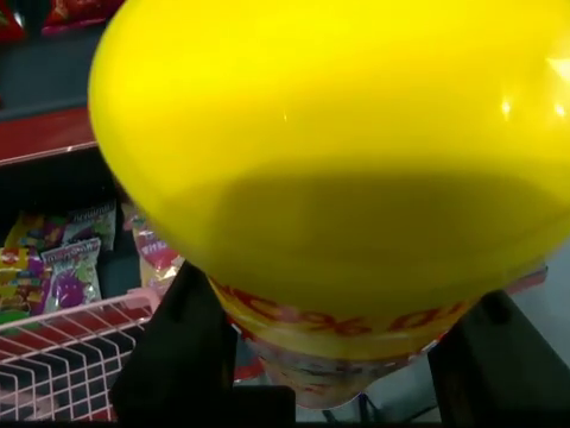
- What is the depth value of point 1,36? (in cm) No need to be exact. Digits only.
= 49
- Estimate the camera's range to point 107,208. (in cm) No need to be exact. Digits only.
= 83
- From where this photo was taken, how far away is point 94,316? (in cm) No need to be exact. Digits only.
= 49
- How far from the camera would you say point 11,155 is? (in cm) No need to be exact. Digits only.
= 40
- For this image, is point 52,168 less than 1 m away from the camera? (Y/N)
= Y
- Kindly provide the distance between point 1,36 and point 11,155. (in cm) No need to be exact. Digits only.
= 20
